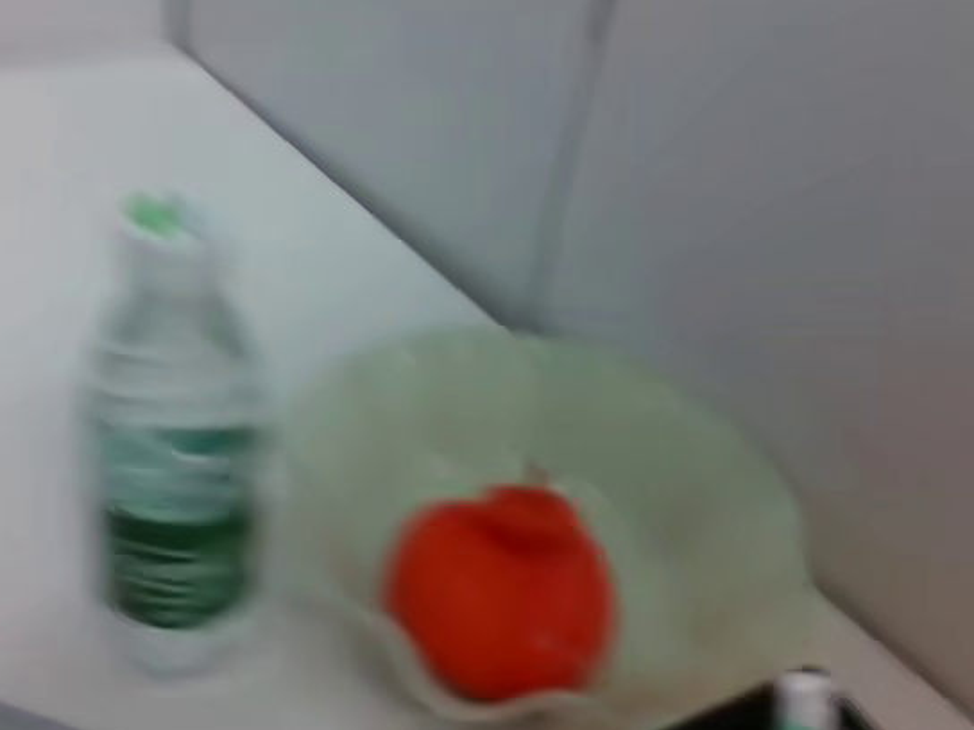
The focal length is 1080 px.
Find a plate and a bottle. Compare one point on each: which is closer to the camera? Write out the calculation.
Plate: at (722, 489), depth ~ 47.7 cm
Bottle: at (178, 469), depth ~ 35.0 cm
Compare the depths: 35.0 < 47.7
Answer: bottle
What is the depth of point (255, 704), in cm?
40.4
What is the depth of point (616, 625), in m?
0.452
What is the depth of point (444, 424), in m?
0.505
